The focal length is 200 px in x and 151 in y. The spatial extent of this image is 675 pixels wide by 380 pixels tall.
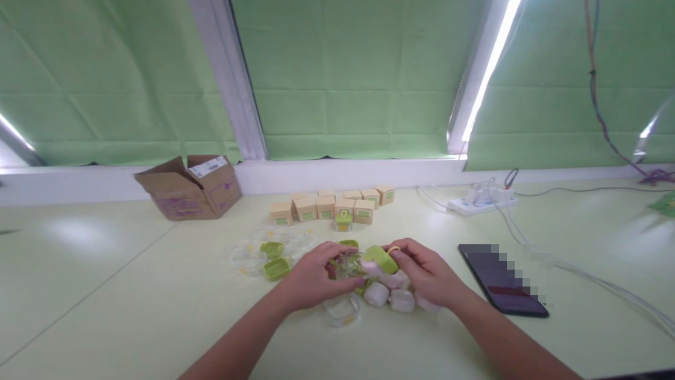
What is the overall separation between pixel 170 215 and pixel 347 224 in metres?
0.519

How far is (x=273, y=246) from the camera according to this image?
440 millimetres

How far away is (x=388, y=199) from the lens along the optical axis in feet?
2.012

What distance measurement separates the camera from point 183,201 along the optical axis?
0.553 meters

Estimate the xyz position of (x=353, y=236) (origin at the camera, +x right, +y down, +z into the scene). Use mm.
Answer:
(40, 156, 510)

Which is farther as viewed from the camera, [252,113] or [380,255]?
[252,113]

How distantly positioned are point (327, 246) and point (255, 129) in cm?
58.6

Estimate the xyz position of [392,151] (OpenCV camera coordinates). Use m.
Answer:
(0.227, -0.209, 0.795)

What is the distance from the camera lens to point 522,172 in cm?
68.4

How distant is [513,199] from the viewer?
594 millimetres

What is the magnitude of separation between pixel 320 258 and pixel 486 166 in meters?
0.757

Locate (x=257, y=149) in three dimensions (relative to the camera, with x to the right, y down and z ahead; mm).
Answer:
(-289, -194, 710)

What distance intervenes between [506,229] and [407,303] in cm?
31.0

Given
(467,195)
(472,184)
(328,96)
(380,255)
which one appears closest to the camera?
(380,255)

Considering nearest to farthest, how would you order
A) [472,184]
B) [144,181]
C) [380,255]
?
[380,255] → [144,181] → [472,184]

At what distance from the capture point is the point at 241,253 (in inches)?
17.28

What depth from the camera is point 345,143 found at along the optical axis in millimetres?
773

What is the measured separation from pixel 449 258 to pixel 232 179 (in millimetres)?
740

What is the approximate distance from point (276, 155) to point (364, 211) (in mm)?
472

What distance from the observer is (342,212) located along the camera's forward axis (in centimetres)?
50.5

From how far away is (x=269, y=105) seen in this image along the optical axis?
660 millimetres

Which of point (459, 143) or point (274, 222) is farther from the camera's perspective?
point (459, 143)
